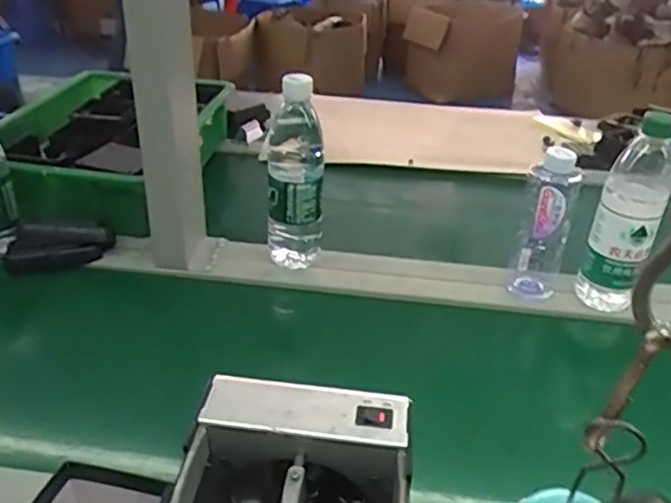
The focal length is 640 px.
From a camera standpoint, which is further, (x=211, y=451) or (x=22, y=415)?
(x=22, y=415)

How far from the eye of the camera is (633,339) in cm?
75.2

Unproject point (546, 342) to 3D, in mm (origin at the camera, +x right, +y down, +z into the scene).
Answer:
(260, 112, 785)

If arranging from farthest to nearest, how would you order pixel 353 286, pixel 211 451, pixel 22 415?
pixel 22 415 > pixel 353 286 > pixel 211 451

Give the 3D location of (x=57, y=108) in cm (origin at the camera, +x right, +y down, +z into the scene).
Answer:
(-43.9, -22.6, 100.2)

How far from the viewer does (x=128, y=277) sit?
2.630 ft

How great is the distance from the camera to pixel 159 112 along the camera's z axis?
2.207ft

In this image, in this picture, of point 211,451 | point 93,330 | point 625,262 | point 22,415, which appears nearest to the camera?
point 211,451

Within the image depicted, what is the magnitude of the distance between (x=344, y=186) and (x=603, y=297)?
1.466 feet

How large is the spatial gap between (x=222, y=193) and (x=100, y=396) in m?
0.418

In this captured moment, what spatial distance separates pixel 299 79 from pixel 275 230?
193 mm

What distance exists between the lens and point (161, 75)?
0.649 m

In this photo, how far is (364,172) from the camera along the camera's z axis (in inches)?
42.11

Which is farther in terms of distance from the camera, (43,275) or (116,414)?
(116,414)

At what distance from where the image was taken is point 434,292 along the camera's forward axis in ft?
2.526

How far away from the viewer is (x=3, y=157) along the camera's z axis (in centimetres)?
75.9

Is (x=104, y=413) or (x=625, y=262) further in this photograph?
(x=104, y=413)

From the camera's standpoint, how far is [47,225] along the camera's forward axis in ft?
2.501

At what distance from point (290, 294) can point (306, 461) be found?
435 millimetres

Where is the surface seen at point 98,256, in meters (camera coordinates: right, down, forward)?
(-0.298, 0.006, 0.797)

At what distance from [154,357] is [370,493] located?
61.8 centimetres

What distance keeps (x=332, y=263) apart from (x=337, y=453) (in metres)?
0.438

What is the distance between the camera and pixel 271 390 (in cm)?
38.9
